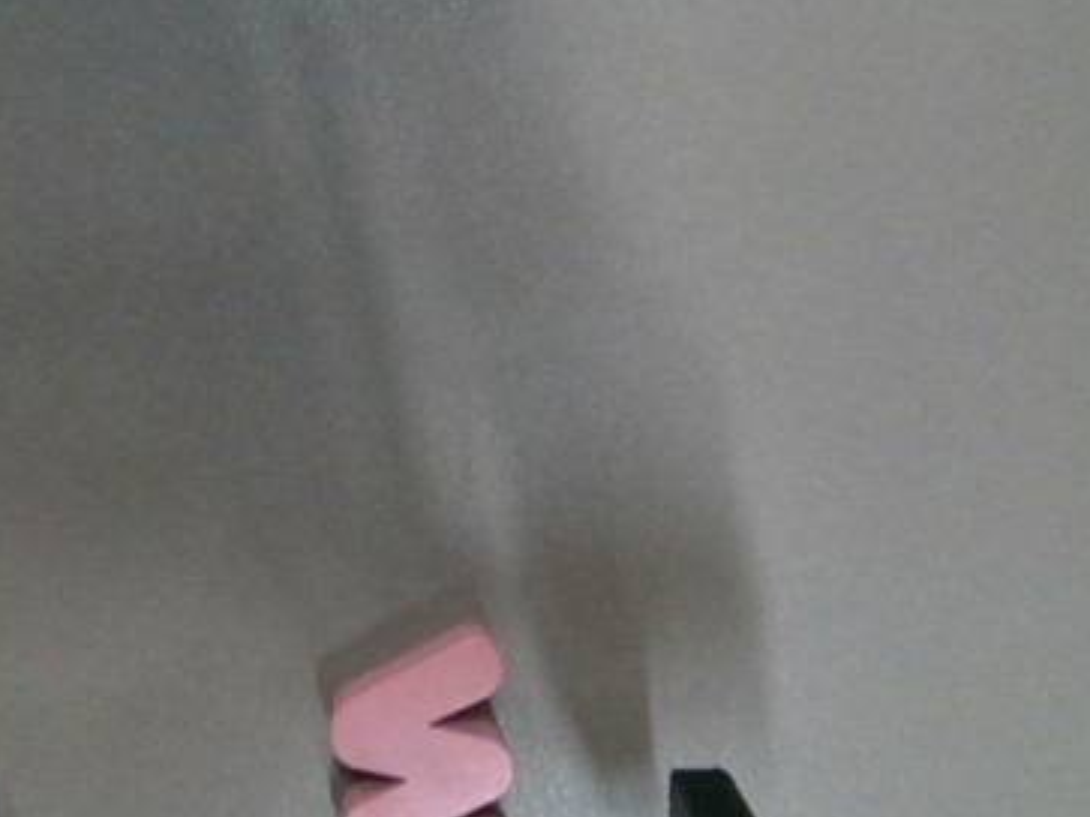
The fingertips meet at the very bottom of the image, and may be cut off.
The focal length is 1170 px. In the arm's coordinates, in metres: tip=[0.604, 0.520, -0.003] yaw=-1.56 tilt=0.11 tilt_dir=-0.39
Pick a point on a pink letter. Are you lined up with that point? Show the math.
Pink letter: pixel (430, 764)
Where the gripper would land: (329, 788)
Error right in the image: about 0.013 m
Error up in the image: about 0.007 m
Image right, in the arm's axes = (cos(yaw), sin(yaw)) = (cos(-1.56), sin(-1.56)) = (0.011, -1.000)
Image up, in the arm's axes = (-sin(yaw), cos(yaw)) = (1.000, 0.011)
Move = error right * image right + error up * image up = 0.013 * (0.011, -1.000) + 0.007 * (1.000, 0.011) = (0.007, -0.013) m
Target = tip + move = (0.604, 0.520) + (0.007, -0.013) = (0.611, 0.507) m
Length of the move = sqrt(0.007^2 + (-0.013)^2) = 0.015 m
Lined up (within 0.02 m)? 0.015 < 0.02, so yes
